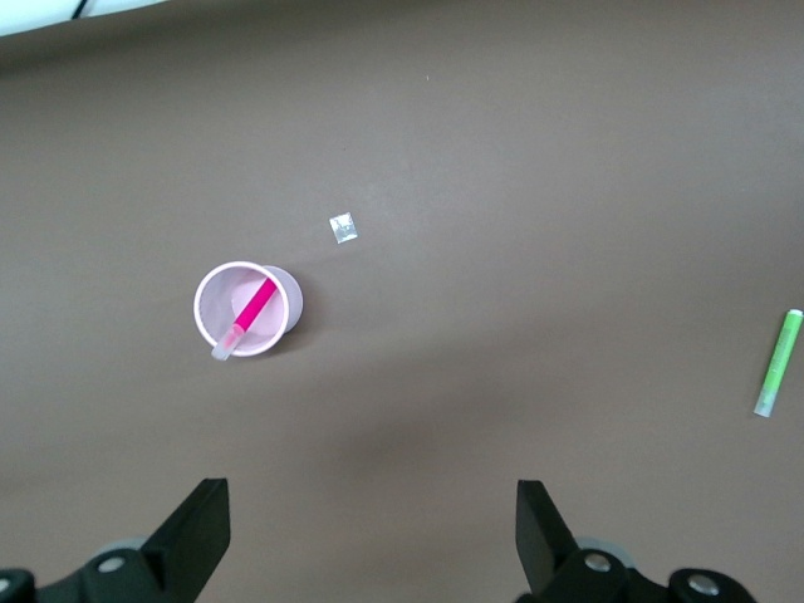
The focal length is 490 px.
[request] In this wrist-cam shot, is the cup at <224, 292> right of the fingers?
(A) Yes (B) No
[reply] (B)
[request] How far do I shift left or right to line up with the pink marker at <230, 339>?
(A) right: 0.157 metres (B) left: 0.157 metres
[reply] (B)
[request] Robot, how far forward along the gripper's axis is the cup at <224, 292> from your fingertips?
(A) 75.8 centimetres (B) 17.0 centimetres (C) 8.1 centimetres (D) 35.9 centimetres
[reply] (D)
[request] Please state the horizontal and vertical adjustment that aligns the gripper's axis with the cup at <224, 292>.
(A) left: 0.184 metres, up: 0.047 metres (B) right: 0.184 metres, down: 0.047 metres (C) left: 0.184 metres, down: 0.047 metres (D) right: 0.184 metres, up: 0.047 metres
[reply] (A)
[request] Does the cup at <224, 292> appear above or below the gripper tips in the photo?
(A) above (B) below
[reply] (A)
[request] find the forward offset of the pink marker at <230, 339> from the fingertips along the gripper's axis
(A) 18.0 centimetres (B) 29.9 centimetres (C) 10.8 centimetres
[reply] (B)
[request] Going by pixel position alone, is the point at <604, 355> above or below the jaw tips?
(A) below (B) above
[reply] (B)
